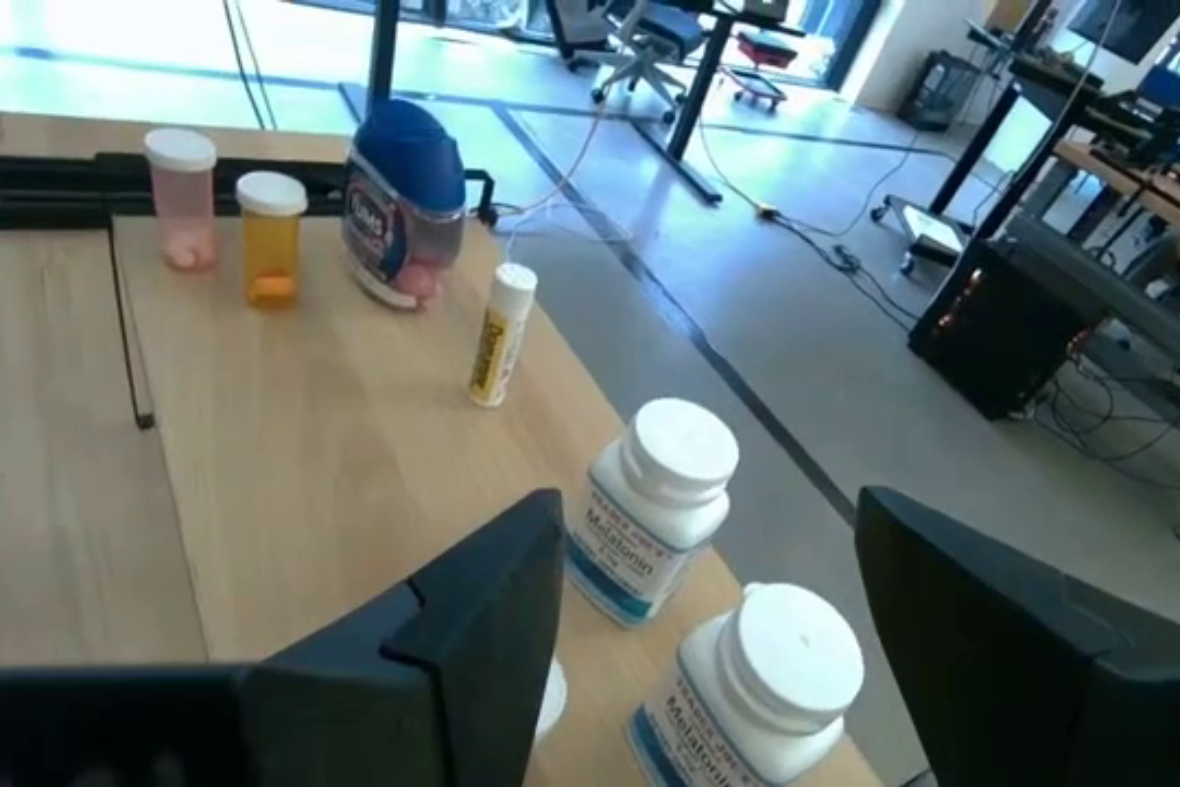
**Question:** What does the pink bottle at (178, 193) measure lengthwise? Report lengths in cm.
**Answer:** 6.5 cm.

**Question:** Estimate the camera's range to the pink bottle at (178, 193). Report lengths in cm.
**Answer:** 31.3 cm.

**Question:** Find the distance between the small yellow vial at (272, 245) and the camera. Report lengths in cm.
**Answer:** 32.2 cm.

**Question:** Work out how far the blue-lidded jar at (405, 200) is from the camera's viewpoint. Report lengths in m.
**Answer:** 0.324 m.

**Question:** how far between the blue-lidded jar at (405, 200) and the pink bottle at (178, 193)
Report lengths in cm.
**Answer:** 10.0 cm.

